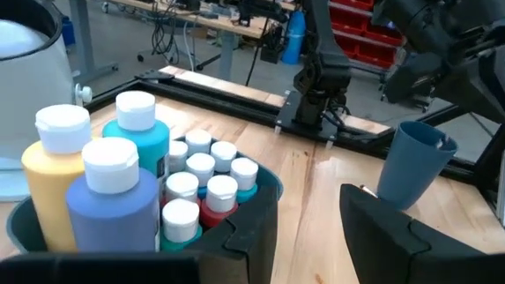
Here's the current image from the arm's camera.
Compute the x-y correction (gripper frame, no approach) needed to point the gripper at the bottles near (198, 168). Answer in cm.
left: 9.1 cm, down: 5.3 cm

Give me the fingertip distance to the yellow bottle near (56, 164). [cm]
16.6 cm

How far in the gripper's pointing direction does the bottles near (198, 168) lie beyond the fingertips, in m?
0.149 m

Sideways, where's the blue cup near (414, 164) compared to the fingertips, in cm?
right: 17.0 cm

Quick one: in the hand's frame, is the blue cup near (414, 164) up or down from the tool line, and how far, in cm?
down: 9.9 cm

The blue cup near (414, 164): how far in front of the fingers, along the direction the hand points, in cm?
26.7 cm

